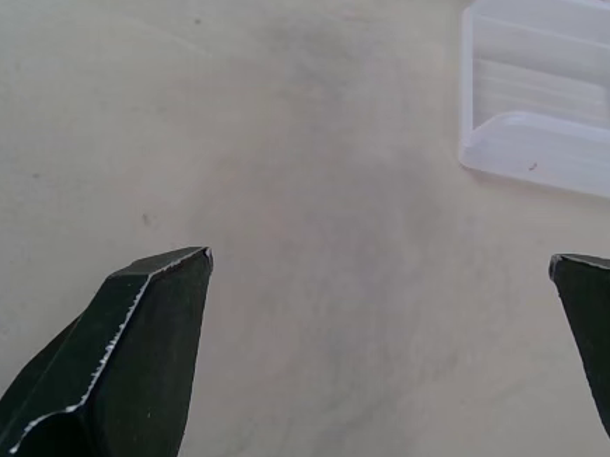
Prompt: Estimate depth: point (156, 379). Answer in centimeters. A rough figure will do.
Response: 8 centimeters

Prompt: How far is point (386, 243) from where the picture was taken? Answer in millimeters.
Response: 246 millimeters

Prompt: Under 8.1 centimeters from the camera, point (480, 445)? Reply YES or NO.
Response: NO

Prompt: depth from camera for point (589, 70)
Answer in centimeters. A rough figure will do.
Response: 32 centimeters

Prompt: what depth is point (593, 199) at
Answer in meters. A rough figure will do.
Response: 0.27 meters

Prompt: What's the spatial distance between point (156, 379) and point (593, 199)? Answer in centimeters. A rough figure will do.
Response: 26 centimeters

